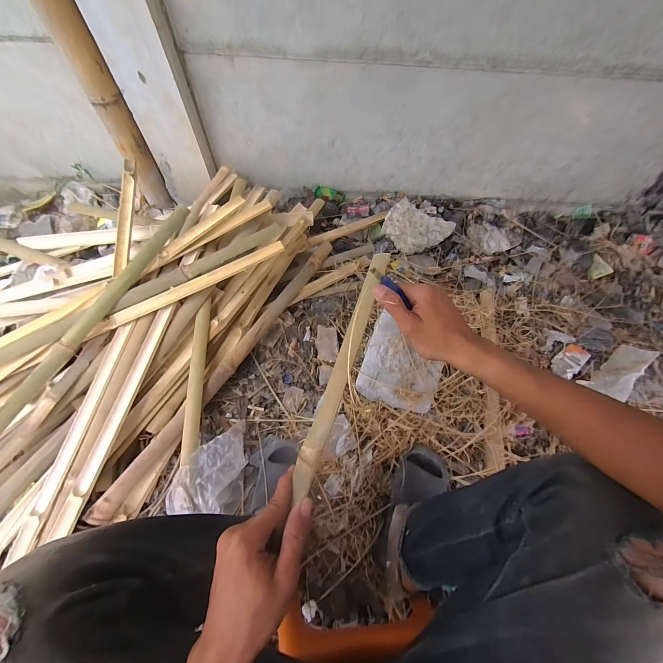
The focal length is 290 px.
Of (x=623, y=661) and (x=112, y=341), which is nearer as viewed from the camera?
(x=623, y=661)

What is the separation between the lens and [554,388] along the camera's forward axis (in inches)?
11.17

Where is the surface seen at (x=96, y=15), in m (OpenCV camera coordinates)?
(-0.539, -0.725, 0.665)

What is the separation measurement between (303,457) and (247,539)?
0.088 m

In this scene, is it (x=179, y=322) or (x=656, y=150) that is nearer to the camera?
(x=179, y=322)

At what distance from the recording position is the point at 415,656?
349 mm

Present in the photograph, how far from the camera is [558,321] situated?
92.0cm

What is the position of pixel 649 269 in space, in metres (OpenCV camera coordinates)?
(1.130, -0.220, 1.028)

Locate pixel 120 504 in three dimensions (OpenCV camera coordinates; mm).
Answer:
(-453, 371, 622)

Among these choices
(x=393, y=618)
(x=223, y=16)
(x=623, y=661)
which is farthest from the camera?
(x=223, y=16)

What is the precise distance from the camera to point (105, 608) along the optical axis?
25.5 centimetres

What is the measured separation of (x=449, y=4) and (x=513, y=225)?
2.252ft

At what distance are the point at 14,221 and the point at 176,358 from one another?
3.104 ft

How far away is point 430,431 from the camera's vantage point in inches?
29.08

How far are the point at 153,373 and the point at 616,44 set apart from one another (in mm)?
1384

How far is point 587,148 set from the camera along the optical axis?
3.088 feet

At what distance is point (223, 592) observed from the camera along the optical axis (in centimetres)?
25.5

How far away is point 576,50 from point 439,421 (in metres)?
0.994

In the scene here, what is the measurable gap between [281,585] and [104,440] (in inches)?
23.01

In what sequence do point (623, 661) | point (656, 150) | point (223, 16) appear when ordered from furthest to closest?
point (656, 150) > point (223, 16) > point (623, 661)

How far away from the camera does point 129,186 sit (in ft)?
2.778

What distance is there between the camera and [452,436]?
72.4 cm

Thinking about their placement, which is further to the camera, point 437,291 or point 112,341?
point 112,341
